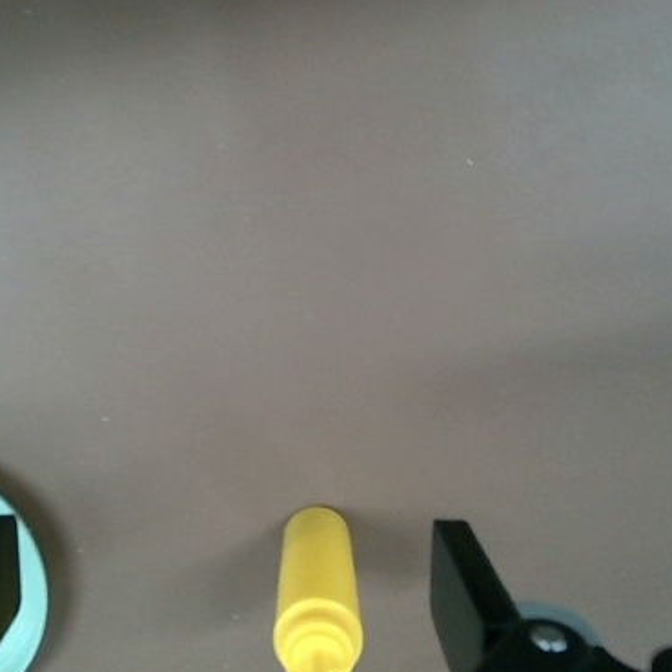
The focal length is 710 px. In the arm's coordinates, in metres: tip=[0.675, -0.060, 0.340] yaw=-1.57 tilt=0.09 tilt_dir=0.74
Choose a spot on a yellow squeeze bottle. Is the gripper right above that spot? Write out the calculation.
Yellow squeeze bottle: pixel (319, 621)
Spot straight below the gripper: (288, 338)
Offset right in the image ≈ 0.020 m
Offset up in the image ≈ -0.128 m
Image right, in the arm's axes = (cos(yaw), sin(yaw)) = (cos(-1.57), sin(-1.57)) = (0.001, -1.000)
Image up, in the arm's axes = (-sin(yaw), cos(yaw)) = (1.000, 0.001)
Move = offset right × image right + offset up × image up = 0.020 × (0.001, -1.000) + (-0.128) × (1.000, 0.001) = (-0.128, -0.020) m
New position = tip + move = (0.675, -0.060) + (-0.128, -0.020) = (0.547, -0.080) m
Distance to move = √((-0.128)² + (-0.020)²) = 0.130 m
Lined up (within 0.02 m)? 0.130 ≥ 0.02, so no
